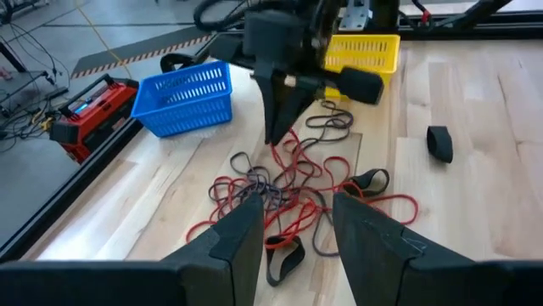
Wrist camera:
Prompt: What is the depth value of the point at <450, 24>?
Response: 49.7 centimetres.

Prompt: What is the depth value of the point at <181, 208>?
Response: 33.8 centimetres.

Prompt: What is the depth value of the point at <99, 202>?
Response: 36.5 centimetres.

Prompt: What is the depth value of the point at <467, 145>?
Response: 33.4 centimetres.

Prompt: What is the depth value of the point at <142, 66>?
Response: 261.6 centimetres.

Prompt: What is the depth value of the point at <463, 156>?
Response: 32.4 centimetres.

